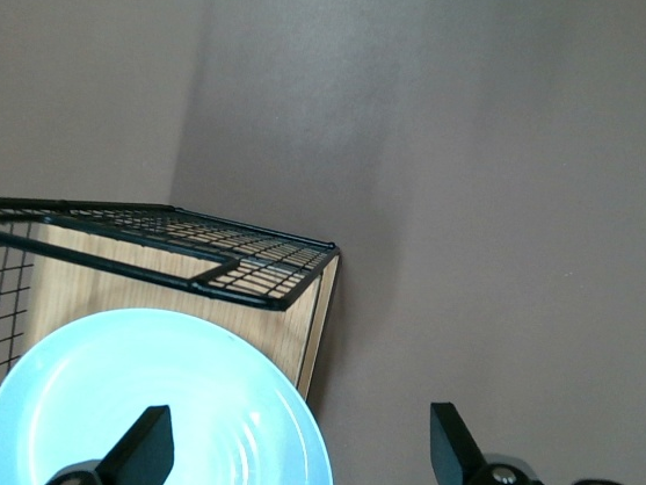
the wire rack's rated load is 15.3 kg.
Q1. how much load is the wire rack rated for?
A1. the wire rack is rated for 15.3 kg.

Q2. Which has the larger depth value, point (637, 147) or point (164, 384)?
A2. point (637, 147)

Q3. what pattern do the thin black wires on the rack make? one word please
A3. grid

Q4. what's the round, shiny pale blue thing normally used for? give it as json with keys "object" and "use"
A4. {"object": "plate", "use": "serving food"}

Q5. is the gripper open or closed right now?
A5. it's open

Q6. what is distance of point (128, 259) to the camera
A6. around 240 millimeters

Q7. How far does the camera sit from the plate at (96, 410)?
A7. around 232 millimeters

